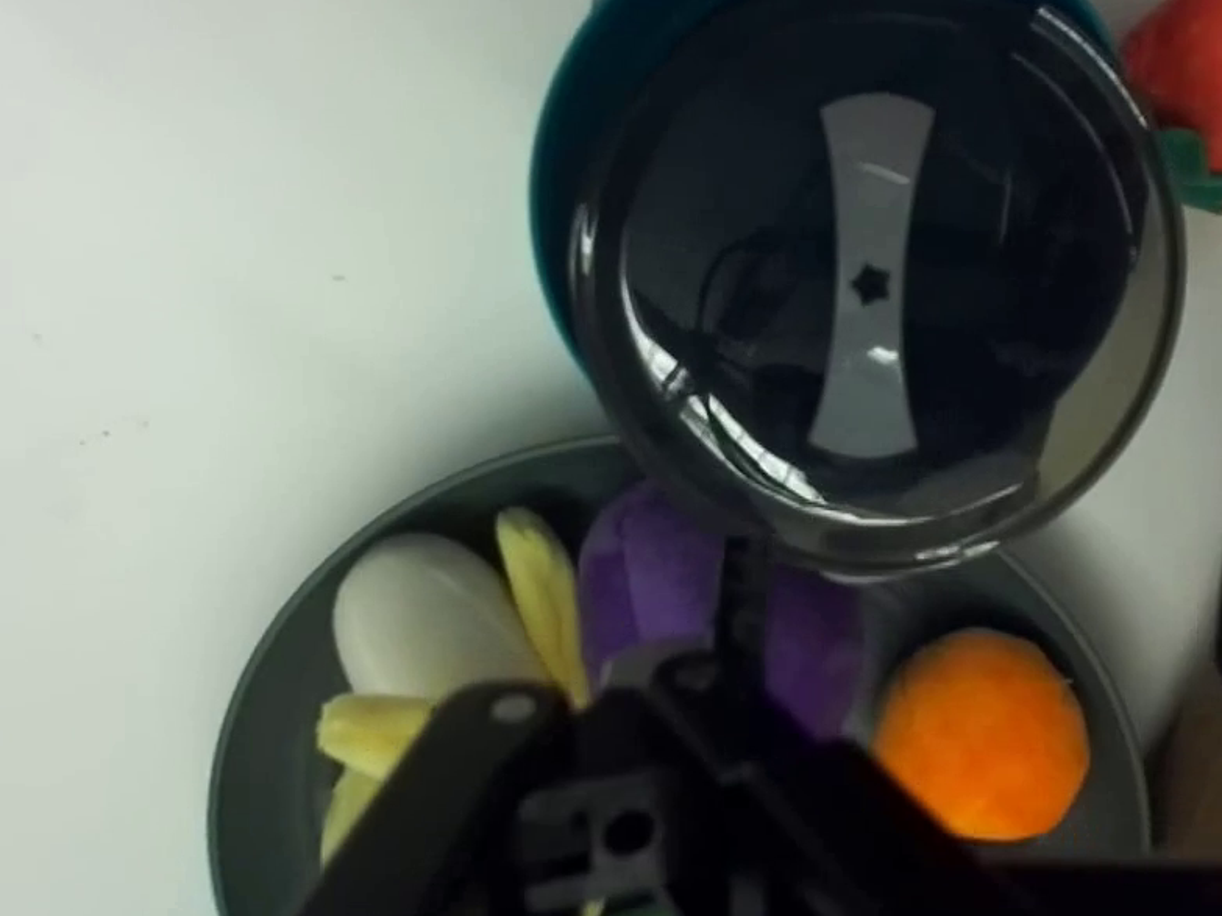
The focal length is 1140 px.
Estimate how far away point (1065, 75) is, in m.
0.196
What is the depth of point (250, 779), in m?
0.295
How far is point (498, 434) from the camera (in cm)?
30.3
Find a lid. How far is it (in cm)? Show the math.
Position in the image: (871, 369)
Opposite edges: (590, 174), (1160, 364)
Size in the image = sqrt((1160 - 590)**2 + (364 - 174)**2) = 601 px
Physical size ~ 11.0 cm
Distance from the camera = focal length * physical size / size in the image = 1140 * 11.0 / 601 = 20.9 cm
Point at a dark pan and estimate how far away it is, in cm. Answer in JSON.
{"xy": [269, 735], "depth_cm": 29.3}
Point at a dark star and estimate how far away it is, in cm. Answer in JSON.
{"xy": [871, 284], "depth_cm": 20.4}
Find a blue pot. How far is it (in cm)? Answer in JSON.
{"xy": [584, 110], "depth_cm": 20.5}
